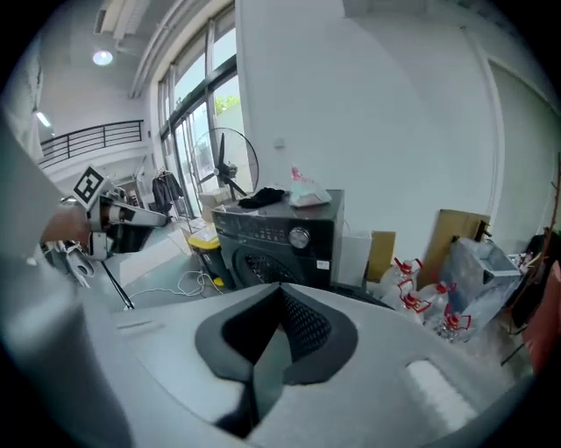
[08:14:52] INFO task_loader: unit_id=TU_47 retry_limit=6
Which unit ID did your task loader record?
TU_47

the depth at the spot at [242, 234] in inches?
21.2 in.

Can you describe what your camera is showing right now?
A wide fisheye view of a bright, high-ceilinged room shows a dark front-loading washing machine with a plastic bag and a black cloth on top, a fan behind it, large plastic bottles with red handles to the right, and gripper fingers in the foreground.

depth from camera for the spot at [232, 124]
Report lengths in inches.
61.1 in.

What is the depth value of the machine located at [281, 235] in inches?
17.2 in.

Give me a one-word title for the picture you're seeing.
Laundry

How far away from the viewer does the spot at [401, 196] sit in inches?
29.9 in.

